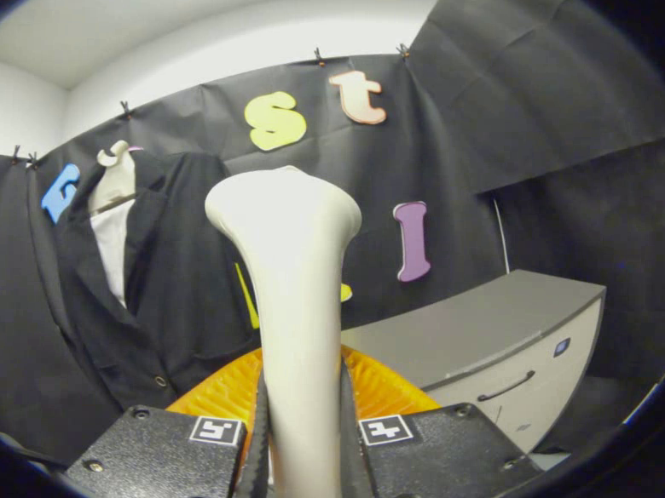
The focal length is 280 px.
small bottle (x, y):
not in view
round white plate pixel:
no round white plate in view
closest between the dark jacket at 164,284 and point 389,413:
point 389,413
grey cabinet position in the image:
505,335
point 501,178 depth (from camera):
68.3 centimetres
